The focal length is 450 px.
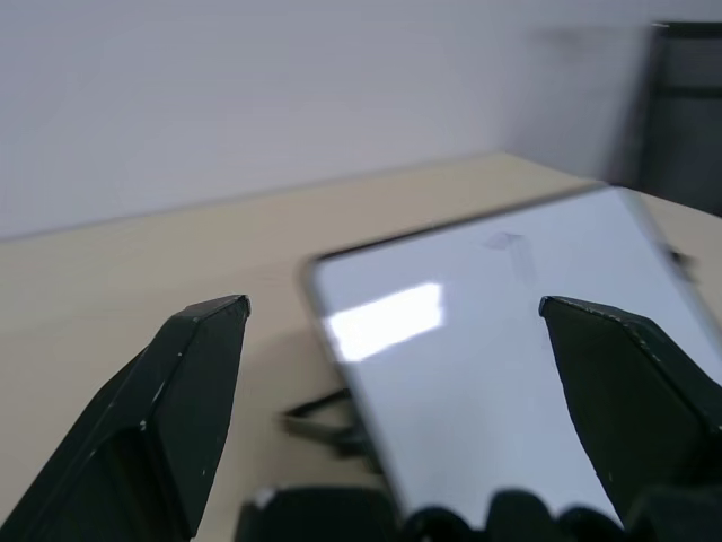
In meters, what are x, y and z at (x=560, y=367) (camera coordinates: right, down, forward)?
(0.043, 0.020, 0.096)

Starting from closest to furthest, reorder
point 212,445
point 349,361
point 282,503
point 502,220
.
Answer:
point 282,503, point 212,445, point 349,361, point 502,220

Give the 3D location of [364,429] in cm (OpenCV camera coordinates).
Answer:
(0.2, 7.6, 21.5)

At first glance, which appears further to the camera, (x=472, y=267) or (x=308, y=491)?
(x=472, y=267)

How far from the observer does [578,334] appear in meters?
0.089

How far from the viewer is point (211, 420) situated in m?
0.076

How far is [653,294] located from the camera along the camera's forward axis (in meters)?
0.309

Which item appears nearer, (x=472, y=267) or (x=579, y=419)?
(x=579, y=419)

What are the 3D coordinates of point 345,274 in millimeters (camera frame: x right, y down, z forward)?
(-8, 0, 235)

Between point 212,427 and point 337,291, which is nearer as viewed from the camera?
point 212,427

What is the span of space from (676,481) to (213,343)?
76mm

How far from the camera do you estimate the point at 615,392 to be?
75mm

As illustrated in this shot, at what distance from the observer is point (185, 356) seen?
68 mm

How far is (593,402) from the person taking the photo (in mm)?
82

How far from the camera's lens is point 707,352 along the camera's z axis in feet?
1.005

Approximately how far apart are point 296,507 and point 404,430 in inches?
6.41

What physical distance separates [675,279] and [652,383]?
12.59 inches

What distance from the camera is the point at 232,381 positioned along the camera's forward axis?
0.090m

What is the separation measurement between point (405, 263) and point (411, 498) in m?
0.115

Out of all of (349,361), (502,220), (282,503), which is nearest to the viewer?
(282,503)

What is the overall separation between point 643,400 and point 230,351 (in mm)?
74

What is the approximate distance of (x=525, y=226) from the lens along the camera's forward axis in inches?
11.18
